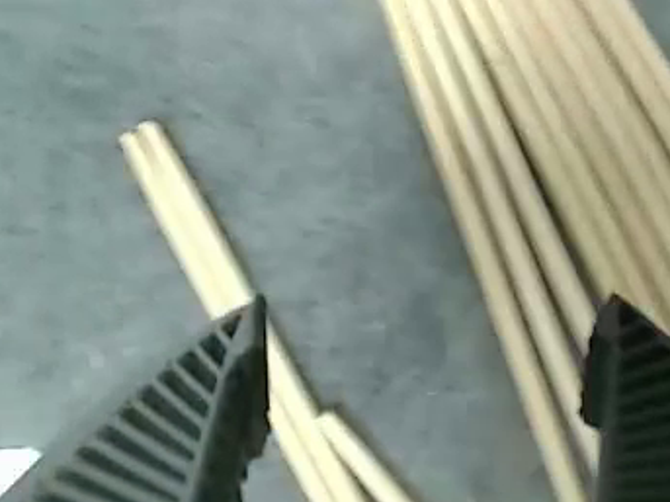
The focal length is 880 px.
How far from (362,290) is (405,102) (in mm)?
51

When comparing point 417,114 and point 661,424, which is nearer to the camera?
point 661,424

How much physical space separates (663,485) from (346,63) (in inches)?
6.35

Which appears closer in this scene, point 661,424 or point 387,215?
point 661,424

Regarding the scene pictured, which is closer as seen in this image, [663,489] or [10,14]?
[663,489]

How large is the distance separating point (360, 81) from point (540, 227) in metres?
0.060

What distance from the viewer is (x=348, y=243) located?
23.0cm

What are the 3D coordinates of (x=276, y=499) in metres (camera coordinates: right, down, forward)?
(-0.015, 0.062, 0.229)

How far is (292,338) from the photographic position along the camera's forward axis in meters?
0.230

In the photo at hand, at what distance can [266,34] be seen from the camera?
9.10 inches

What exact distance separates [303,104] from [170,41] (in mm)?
39

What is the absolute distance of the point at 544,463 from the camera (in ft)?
0.753

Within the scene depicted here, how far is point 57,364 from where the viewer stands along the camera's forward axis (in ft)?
0.752

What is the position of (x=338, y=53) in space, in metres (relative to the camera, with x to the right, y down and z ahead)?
(0.001, -0.052, 0.231)

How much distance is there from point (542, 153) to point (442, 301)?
0.047m

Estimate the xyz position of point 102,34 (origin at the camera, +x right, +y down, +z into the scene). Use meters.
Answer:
(-0.062, -0.057, 0.231)

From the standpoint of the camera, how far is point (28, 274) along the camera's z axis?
23.0 cm

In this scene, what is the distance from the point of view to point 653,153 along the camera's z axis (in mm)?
229

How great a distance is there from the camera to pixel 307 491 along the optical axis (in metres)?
0.228

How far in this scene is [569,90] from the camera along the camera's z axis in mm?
229
